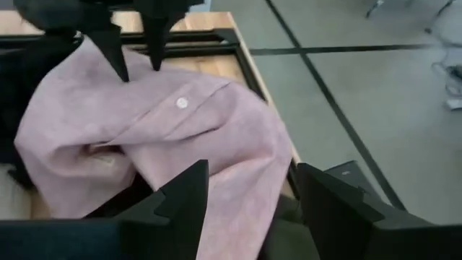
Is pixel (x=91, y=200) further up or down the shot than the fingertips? down
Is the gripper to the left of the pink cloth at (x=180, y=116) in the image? no
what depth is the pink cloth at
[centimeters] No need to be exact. about 26 cm
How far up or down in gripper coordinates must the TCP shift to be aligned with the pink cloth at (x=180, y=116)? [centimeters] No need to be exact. down: 2 cm
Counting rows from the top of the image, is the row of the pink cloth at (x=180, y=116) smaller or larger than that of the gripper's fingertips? smaller
